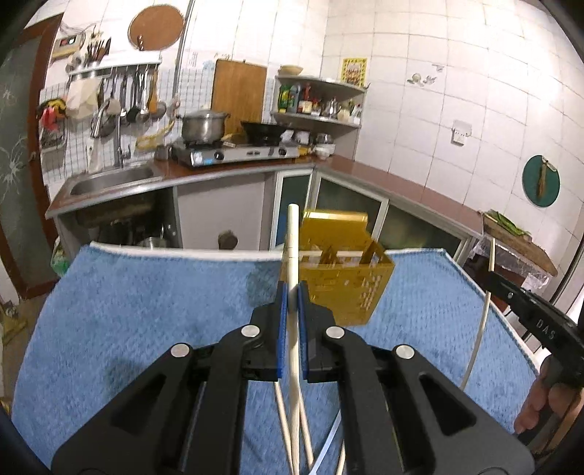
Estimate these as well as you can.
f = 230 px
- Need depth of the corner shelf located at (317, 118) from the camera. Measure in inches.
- 61in
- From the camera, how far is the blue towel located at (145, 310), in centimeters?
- 30cm
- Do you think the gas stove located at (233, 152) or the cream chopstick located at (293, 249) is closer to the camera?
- The cream chopstick
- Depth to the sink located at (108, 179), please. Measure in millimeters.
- 808mm
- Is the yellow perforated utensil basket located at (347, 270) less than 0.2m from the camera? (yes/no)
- No
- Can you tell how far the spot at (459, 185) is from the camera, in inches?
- 49in
